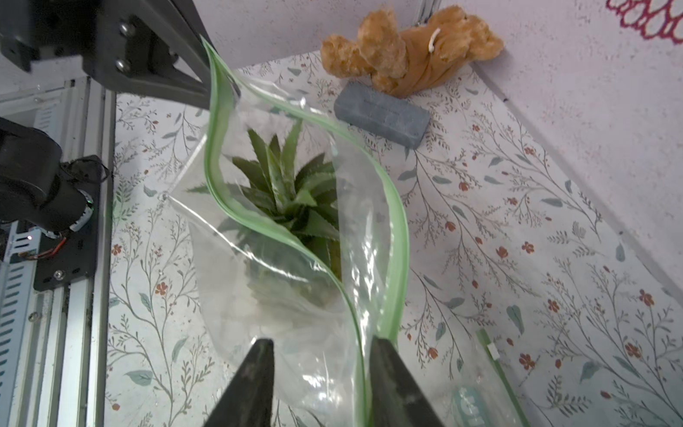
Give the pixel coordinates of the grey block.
(382, 119)
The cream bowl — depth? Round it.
Not visible
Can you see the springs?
No
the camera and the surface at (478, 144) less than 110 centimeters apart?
Yes
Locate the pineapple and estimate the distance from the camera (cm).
(292, 194), 20 centimeters
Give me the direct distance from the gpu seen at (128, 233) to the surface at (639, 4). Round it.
Not found
